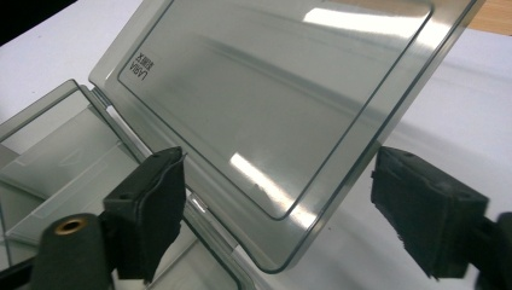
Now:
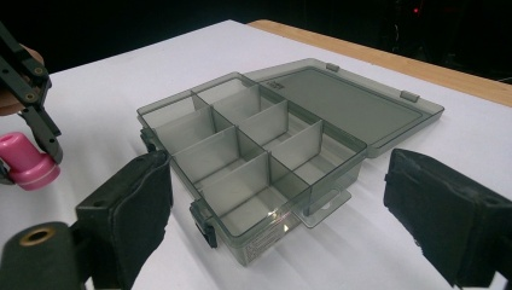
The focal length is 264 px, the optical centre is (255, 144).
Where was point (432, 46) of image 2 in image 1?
out of view
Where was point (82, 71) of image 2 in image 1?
out of view
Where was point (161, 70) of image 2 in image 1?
[25, 76]
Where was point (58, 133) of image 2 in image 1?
out of view
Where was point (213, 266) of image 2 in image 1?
out of view
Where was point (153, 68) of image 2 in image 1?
[17, 73]
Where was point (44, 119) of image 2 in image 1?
out of view
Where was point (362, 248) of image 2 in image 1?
out of view
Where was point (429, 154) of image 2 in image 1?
hidden
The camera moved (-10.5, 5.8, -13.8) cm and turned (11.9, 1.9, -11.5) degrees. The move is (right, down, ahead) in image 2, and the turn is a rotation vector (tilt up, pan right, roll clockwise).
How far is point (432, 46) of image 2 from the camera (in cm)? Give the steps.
In image 1: out of view, so can't triangulate
Depth ≈ 152.1 cm
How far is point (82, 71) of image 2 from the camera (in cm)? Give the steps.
In image 1: out of view, so can't triangulate
Depth ≈ 47.6 cm
